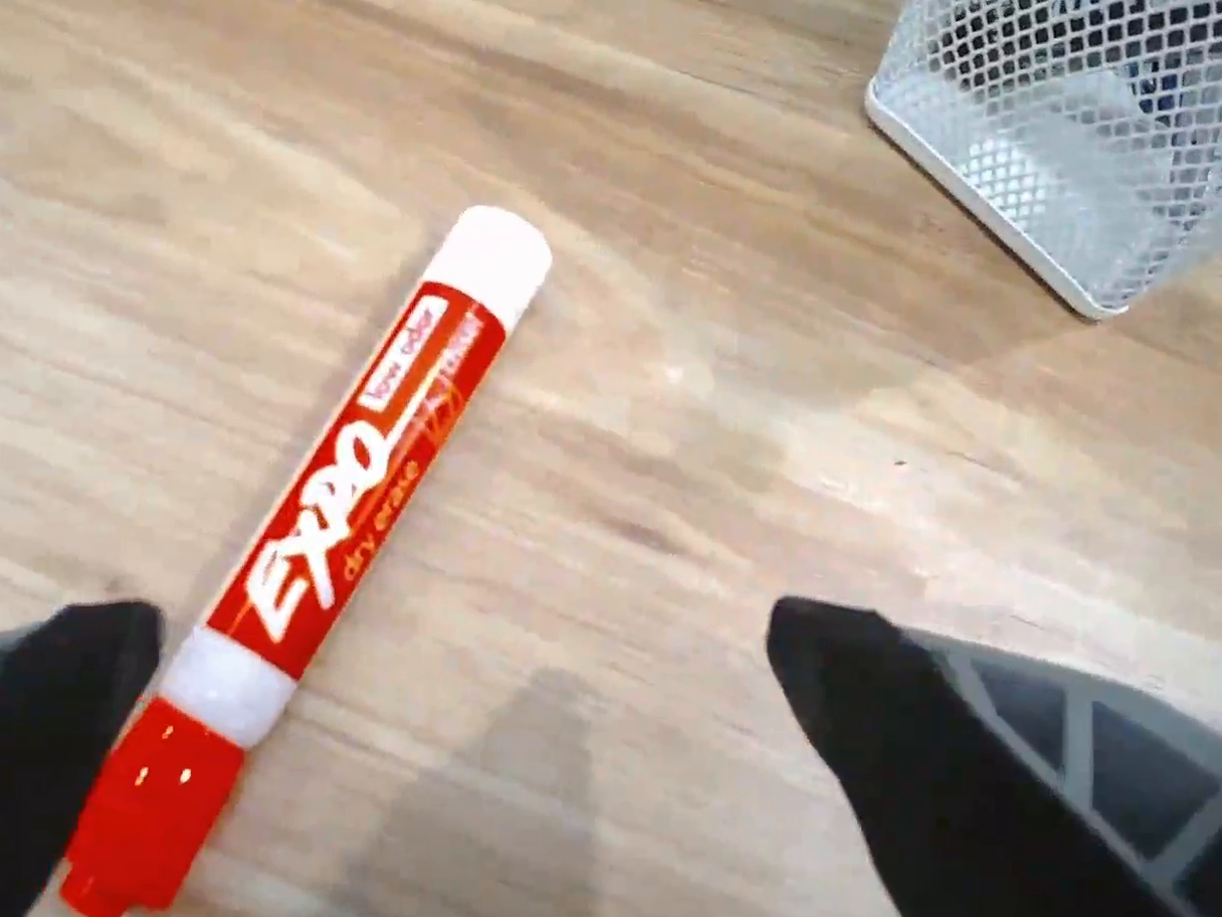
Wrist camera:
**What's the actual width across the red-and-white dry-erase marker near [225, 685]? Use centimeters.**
It's about 1.7 centimeters across.

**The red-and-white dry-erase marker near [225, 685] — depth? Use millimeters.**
Roughly 135 millimeters.

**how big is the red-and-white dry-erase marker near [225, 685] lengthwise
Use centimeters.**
It's 12.4 centimeters long.

